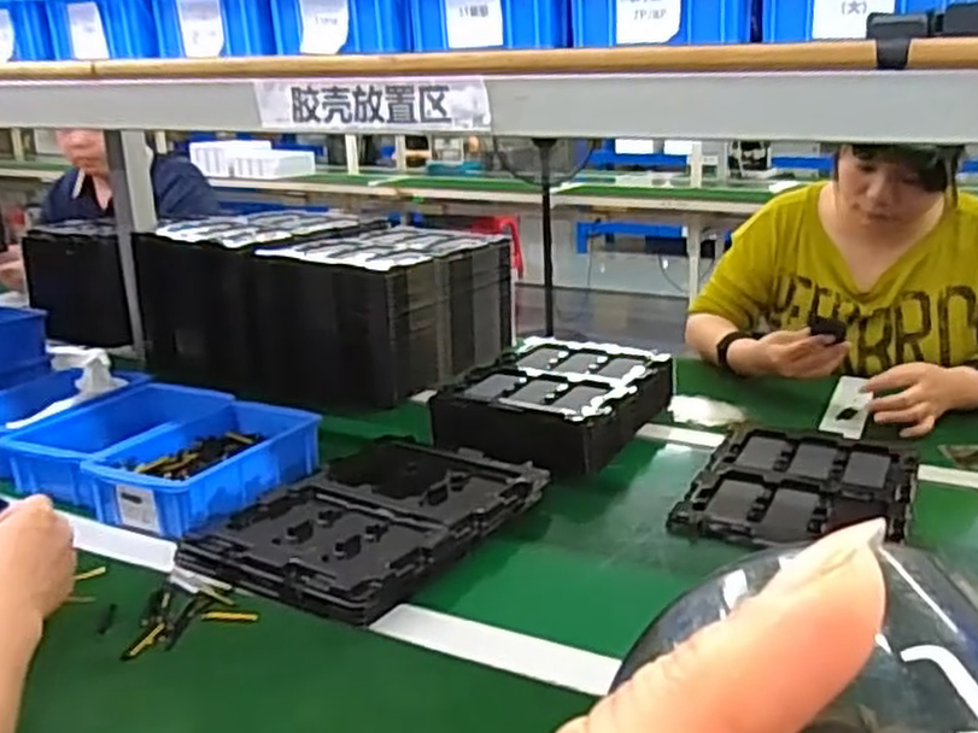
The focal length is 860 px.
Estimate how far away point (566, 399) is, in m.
1.056
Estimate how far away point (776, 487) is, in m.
0.904
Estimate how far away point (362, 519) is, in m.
0.802
